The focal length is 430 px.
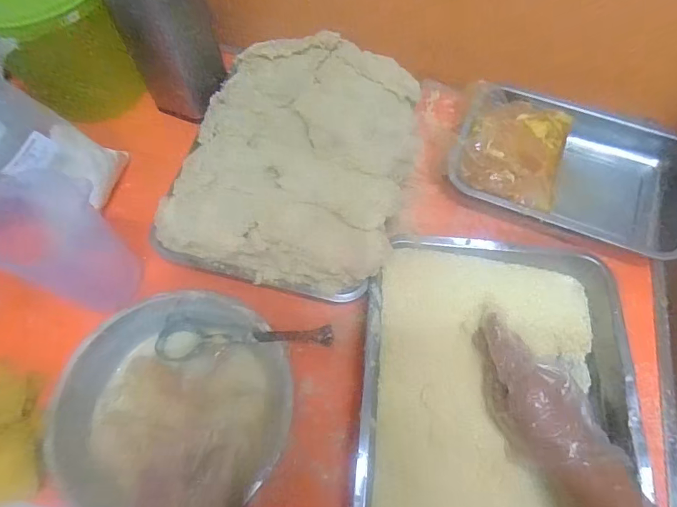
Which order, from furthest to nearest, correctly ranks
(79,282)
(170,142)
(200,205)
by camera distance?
(170,142)
(79,282)
(200,205)

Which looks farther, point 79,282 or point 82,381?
point 79,282

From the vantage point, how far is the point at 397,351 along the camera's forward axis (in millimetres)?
489

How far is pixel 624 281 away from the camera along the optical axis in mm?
578

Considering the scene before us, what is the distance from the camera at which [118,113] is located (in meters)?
0.62

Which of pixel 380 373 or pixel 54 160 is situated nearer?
pixel 380 373

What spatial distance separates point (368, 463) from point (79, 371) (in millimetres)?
318

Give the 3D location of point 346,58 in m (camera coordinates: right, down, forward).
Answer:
(0.010, -0.269, 0.591)

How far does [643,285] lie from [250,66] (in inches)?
24.34

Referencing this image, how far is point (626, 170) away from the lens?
2.167ft

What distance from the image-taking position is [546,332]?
0.53 meters

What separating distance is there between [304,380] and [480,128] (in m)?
0.43

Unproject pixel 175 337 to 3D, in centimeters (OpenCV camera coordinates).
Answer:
(-19.3, 9.9, 50.9)

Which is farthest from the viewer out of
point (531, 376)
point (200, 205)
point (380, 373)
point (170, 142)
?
point (170, 142)

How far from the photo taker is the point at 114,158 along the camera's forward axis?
62.4 cm

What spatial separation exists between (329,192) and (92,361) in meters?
0.32

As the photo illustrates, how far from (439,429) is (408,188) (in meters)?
0.33

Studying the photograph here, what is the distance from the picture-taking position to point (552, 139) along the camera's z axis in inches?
24.68

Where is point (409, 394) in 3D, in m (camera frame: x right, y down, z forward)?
(0.078, 0.156, 0.476)

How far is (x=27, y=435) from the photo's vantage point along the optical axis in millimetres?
509

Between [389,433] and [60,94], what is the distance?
584 millimetres

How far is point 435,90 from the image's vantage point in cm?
73.6
